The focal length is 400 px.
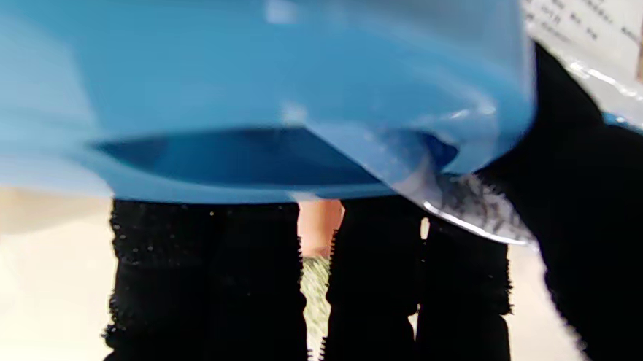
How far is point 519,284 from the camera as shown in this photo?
53.3 centimetres

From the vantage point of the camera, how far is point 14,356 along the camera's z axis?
486 millimetres

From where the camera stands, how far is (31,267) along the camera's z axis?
1.654ft

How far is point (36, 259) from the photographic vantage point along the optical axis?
1.660 ft

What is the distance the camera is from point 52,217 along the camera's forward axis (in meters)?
0.52

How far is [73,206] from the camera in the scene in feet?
1.70

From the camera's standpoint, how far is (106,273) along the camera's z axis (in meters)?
0.51

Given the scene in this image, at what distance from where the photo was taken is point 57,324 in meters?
0.49
